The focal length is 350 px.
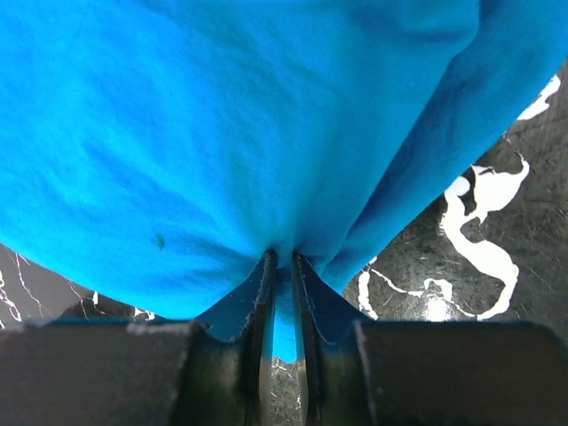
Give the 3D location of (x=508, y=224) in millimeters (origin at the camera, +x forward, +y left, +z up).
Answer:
(115, -74, -2)

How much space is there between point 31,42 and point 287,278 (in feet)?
0.411

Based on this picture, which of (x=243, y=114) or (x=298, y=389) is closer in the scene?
(x=243, y=114)

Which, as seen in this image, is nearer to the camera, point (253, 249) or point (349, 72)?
point (349, 72)

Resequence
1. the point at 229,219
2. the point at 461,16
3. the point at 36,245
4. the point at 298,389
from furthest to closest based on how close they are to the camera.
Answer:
the point at 298,389
the point at 36,245
the point at 229,219
the point at 461,16

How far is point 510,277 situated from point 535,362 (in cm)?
10.9

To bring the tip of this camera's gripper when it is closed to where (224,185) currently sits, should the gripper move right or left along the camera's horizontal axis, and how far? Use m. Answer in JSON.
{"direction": "left", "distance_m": 0.020}

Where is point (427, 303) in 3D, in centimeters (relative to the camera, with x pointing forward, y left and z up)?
(14.1, -5.7, -3.5)

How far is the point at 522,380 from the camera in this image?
3.1 cm

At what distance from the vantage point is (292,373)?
0.633 feet

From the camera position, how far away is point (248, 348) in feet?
0.211

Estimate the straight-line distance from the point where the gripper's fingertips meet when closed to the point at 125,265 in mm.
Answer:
72

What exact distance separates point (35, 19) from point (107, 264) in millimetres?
98

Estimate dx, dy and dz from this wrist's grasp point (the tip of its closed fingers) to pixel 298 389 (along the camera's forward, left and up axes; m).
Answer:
(0.048, -0.008, -0.079)

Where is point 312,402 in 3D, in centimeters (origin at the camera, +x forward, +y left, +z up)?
(6.8, -0.5, -3.7)

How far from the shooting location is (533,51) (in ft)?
0.289

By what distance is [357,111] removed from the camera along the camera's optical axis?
10.3 centimetres

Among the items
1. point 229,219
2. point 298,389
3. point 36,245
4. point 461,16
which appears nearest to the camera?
point 461,16

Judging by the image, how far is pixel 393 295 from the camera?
0.476 ft

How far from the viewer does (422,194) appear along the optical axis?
115 mm

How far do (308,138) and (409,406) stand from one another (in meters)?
0.087

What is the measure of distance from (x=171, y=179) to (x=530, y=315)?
14.3 cm

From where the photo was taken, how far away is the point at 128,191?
0.450 feet

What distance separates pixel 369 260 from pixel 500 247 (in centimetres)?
4.5

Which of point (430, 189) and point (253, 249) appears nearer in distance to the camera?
point (430, 189)

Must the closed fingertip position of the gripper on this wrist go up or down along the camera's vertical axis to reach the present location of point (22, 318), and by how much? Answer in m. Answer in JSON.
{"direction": "down", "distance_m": 0.063}

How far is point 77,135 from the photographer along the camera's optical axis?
13.1 cm
